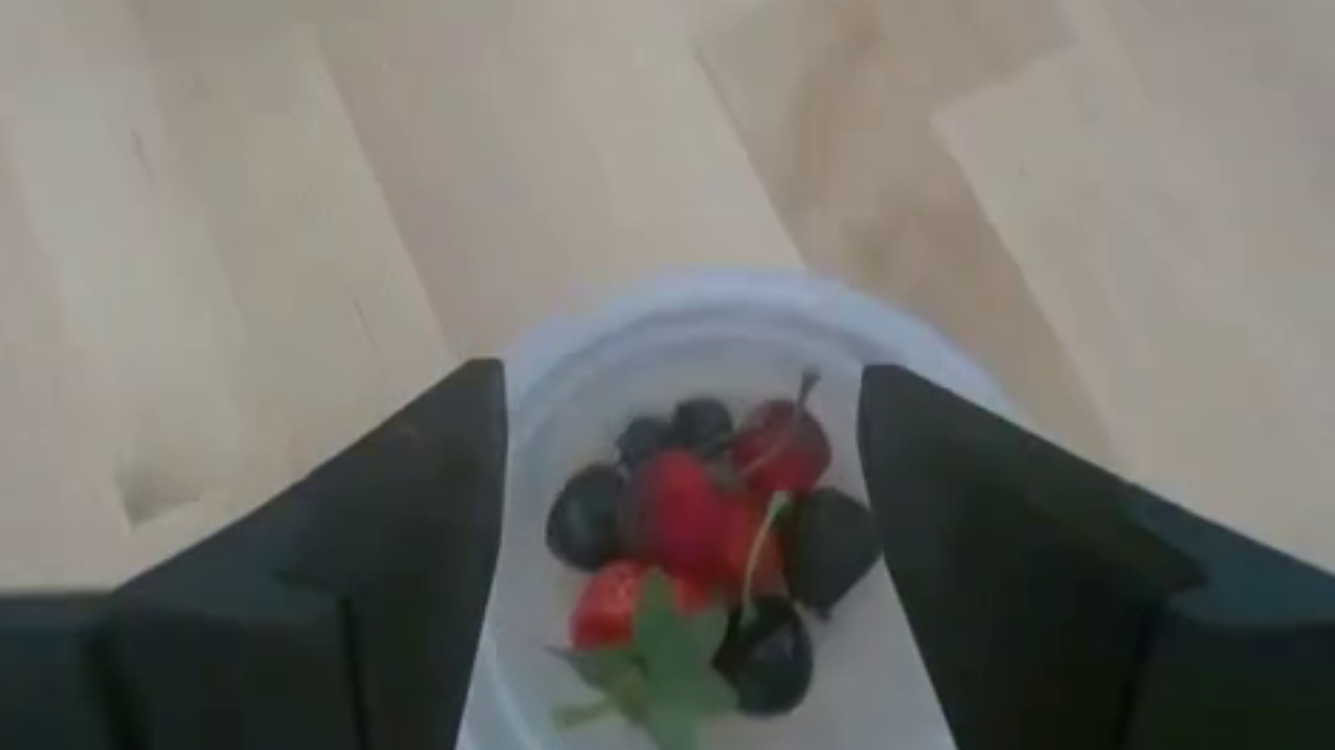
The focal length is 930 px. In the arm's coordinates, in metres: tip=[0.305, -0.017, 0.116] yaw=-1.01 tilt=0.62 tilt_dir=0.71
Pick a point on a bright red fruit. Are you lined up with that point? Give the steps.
Bright red fruit: pixel (671, 517)
Where the gripper would land if lowered straight down: (703, 456)
Error right in the picture ≈ -0.007 m
Error up in the picture ≈ -0.013 m
Picture right, in the arm's axes = (cos(yaw), sin(yaw)) = (cos(-1.01), sin(-1.01)) = (0.532, -0.847)
Picture up, in the arm's axes = (-sin(yaw), cos(yaw)) = (0.847, 0.532)
Move = error right × picture right + error up × picture up = -0.007 × (0.532, -0.847) + (-0.013) × (0.847, 0.532) = (-0.015, -0.001) m
Target = tip + move = (0.305, -0.017) + (-0.015, -0.001) = (0.290, -0.018) m
Distance to move = √((-0.015)² + (-0.001)²) = 0.015 m
Lined up (within 0.02 m)? 0.015 < 0.02, so yes
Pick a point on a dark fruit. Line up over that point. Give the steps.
Dark fruit: pixel (765, 651)
Where the gripper would land if lowered straight down: (703, 456)
Error right in the picture ≈ 0.012 m
Error up in the picture ≈ -0.041 m
Picture right, in the arm's axes = (cos(yaw), sin(yaw)) = (cos(-1.01), sin(-1.01)) = (0.532, -0.847)
Picture up, in the arm's axes = (-sin(yaw), cos(yaw)) = (0.847, 0.532)
Move = error right × picture right + error up × picture up = 0.012 × (0.532, -0.847) + (-0.041) × (0.847, 0.532) = (-0.028, -0.032) m
Target = tip + move = (0.305, -0.017) + (-0.028, -0.032) = (0.277, -0.049) m
Distance to move = √((-0.028)² + (-0.032)²) = 0.043 m
Lined up before moving (within 0.02 m)? 0.043 ≥ 0.02, so no
